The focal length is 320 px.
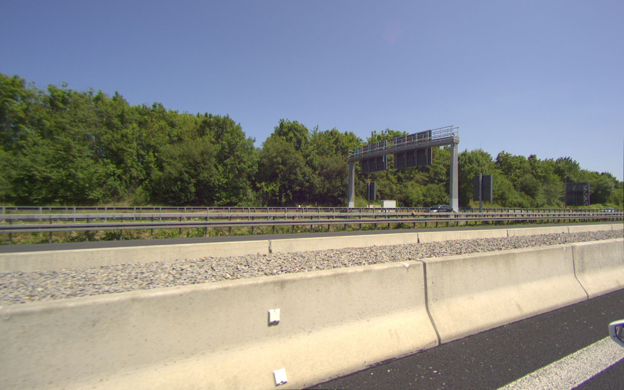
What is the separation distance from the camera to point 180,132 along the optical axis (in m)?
39.1

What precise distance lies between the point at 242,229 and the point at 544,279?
17.1 meters

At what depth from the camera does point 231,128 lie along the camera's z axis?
39695 millimetres

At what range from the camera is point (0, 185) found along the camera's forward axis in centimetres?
2855

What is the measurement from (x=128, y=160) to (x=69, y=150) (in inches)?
204

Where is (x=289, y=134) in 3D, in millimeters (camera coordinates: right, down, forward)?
(-3548, -8511, 45264)

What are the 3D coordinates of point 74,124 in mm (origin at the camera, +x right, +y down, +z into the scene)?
(-23434, -6829, 31275)

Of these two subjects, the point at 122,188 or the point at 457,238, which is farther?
the point at 122,188

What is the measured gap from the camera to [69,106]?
32.5m

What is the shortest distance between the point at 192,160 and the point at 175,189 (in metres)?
3.75

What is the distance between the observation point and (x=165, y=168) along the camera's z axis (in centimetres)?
3502

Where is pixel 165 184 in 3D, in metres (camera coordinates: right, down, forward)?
(-16.32, -1.35, 35.16)

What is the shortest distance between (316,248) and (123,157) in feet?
118

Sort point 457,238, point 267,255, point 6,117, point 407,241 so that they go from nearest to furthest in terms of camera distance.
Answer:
1. point 267,255
2. point 407,241
3. point 457,238
4. point 6,117

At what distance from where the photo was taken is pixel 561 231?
9185 millimetres

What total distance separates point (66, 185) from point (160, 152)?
927cm

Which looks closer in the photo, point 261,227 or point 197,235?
point 197,235

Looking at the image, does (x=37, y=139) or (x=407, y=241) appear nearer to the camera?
(x=407, y=241)

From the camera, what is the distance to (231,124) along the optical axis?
39.6 m

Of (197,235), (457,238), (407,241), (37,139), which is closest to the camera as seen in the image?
(407,241)

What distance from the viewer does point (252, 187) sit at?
42.4 meters

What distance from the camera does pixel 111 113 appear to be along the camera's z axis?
116ft

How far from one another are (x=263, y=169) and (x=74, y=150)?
20.6 m
